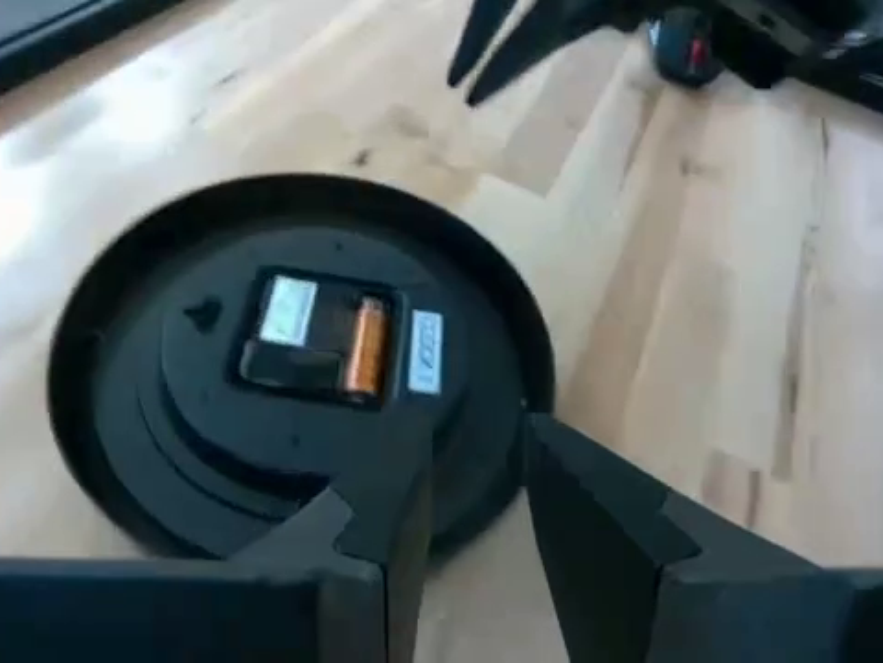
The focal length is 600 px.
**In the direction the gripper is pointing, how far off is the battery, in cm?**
approximately 13.6 centimeters

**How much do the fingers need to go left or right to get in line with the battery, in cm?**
left: 3.5 centimeters

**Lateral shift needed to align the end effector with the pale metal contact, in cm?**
left: 7.1 centimeters

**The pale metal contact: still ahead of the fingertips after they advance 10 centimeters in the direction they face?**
yes

